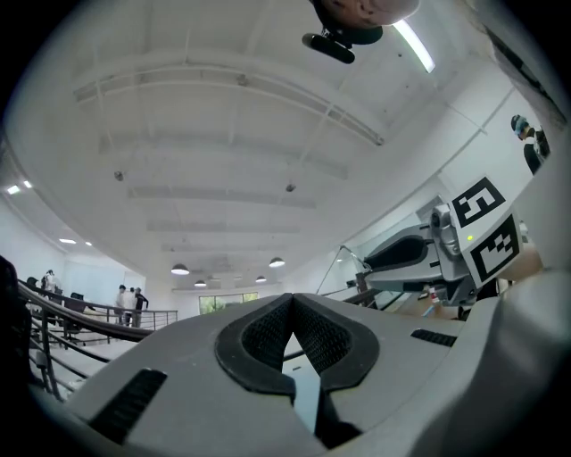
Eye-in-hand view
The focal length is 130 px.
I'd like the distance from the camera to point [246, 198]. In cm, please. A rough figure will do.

approx. 347 cm

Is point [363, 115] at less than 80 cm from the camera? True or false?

false

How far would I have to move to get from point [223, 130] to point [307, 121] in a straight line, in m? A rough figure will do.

approx. 1.48 m

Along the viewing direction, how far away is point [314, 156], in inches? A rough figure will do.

approx. 108 in

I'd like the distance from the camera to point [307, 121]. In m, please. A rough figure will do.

approx. 2.03 m

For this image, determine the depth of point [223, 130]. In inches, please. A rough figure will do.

approx. 76 in

